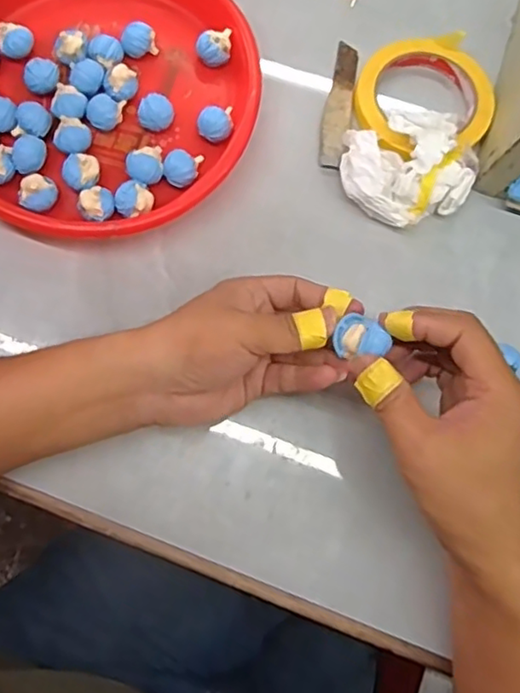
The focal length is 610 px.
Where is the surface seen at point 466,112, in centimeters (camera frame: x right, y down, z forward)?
(16.3, -19.0, 48.6)

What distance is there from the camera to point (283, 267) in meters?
0.457

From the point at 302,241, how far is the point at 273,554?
216 mm

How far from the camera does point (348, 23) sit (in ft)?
1.638

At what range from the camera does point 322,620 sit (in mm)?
433

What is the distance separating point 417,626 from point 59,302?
0.315 meters

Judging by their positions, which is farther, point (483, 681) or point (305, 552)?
point (305, 552)

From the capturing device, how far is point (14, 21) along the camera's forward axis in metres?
0.450

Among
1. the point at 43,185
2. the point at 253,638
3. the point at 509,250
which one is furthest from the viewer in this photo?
the point at 253,638

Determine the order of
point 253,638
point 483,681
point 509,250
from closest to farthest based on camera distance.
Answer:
point 483,681 → point 509,250 → point 253,638

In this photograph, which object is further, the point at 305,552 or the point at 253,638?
the point at 253,638

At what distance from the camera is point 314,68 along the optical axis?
490 mm

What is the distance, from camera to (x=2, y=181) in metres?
0.432

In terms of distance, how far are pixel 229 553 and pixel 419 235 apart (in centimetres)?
26.4

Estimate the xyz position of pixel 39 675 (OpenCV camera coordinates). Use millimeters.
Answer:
(-157, 225, 457)

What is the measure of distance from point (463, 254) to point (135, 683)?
0.398 m

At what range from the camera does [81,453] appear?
42.9 centimetres

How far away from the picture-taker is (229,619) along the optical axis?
0.522 m

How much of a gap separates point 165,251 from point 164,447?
0.140 metres

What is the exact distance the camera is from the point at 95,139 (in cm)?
45.4

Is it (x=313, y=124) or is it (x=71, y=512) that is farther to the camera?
(x=313, y=124)

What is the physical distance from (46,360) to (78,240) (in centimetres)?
11.4

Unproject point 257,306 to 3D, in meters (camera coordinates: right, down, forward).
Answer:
(-0.003, -0.029, 0.402)
